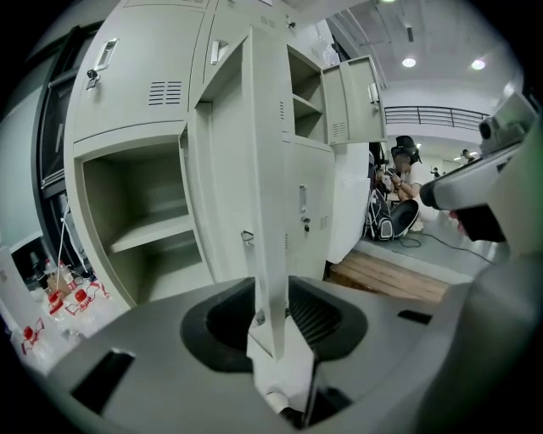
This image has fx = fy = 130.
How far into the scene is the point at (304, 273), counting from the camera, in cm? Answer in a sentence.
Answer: The point at (304, 273) sits 61.8 cm from the camera.
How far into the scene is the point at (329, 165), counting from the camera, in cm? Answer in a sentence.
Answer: The point at (329, 165) sits 55.1 cm from the camera.
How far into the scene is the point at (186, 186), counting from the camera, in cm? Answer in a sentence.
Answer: The point at (186, 186) sits 23.9 cm from the camera.
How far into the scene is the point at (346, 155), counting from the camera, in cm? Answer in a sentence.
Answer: The point at (346, 155) sits 56.2 cm from the camera.
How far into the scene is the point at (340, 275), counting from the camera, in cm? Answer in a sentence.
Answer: The point at (340, 275) sits 75.4 cm from the camera.
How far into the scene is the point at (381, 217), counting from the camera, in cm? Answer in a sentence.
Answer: The point at (381, 217) sits 78.7 cm from the camera.
